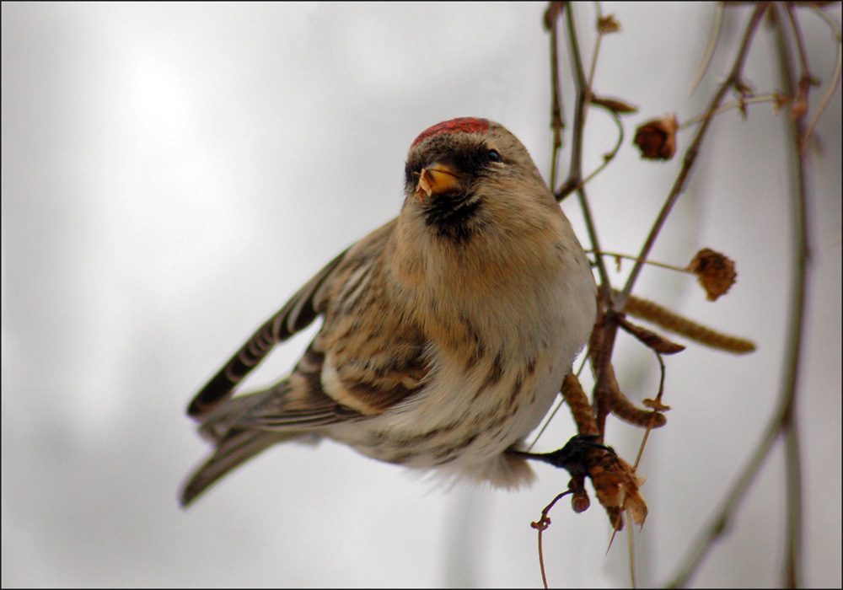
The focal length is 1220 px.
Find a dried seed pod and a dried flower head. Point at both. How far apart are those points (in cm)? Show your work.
Dried seed pod: pixel (685, 327), depth ≈ 27.8 cm
Dried flower head: pixel (618, 489), depth ≈ 24.1 cm
Gap across the image ≈ 3.8 cm
Depth gap = 27.8 - 24.1 = 3.7 cm
Total distance = sqrt(gap across the image^2 + depth gap^2) = sqrt(3.8^2 + 3.7^2) = 5.3 cm
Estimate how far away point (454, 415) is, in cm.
29.1
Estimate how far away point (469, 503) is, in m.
0.351
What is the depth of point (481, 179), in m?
0.269
